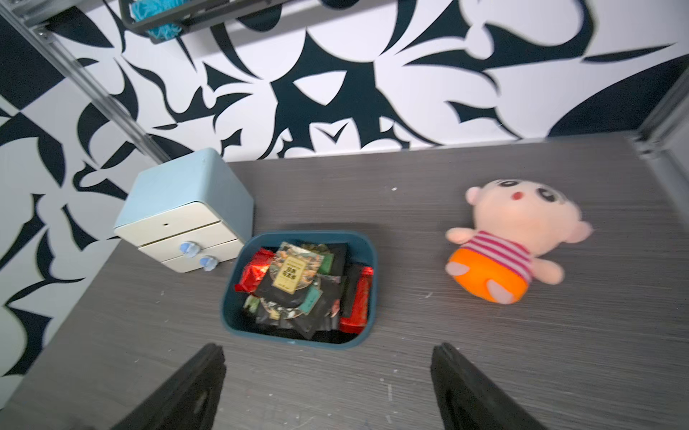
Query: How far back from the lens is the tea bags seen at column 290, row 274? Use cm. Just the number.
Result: 37.6
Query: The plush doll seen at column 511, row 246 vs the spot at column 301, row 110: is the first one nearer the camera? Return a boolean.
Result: True
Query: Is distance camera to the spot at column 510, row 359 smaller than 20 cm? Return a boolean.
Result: False
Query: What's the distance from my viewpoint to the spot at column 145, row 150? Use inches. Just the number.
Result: 28.9
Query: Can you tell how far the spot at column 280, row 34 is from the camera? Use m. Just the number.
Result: 0.468
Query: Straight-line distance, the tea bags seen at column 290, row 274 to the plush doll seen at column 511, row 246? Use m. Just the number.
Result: 0.309
